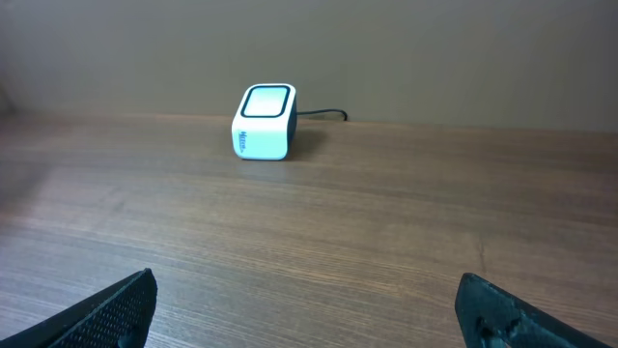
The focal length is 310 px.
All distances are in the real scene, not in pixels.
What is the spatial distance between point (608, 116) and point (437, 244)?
40.7 cm

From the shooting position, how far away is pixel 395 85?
0.548 meters

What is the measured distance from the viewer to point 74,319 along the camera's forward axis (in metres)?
0.064

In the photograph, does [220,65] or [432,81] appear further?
[220,65]

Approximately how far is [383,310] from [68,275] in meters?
0.315

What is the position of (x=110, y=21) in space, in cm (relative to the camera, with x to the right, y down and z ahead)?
(-39.7, -30.6, 62.9)

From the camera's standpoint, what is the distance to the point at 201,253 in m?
0.332

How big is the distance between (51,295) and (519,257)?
1.478 feet

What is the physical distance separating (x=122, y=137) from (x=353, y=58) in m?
0.472

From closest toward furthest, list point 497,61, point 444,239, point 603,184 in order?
point 444,239 < point 603,184 < point 497,61

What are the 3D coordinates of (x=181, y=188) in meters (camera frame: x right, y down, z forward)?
(-0.177, 0.023, 0.444)

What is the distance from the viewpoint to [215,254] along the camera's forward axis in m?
0.329

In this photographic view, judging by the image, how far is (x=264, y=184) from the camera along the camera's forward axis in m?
0.438

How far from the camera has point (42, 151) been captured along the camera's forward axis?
0.593 metres

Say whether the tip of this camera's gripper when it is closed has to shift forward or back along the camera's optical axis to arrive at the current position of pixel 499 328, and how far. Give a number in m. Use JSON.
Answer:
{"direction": "back", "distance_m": 0.021}

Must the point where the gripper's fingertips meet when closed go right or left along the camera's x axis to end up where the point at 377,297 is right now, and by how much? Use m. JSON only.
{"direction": "right", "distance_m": 0.062}

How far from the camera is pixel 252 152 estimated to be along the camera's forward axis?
0.489m

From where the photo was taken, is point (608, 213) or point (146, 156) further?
point (146, 156)

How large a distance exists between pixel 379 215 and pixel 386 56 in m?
0.297

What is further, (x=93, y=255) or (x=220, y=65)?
(x=220, y=65)

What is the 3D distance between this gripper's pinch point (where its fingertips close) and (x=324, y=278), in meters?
0.210

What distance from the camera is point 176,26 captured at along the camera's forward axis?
0.598m

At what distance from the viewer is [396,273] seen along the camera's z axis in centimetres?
29.3

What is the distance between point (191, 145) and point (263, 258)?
32.3 centimetres

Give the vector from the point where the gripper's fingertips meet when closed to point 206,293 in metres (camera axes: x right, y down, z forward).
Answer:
(-0.092, 0.077, 0.194)

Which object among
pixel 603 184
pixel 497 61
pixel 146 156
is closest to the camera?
pixel 603 184

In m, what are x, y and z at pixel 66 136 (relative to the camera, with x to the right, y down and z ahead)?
(-0.500, -0.075, 0.646)
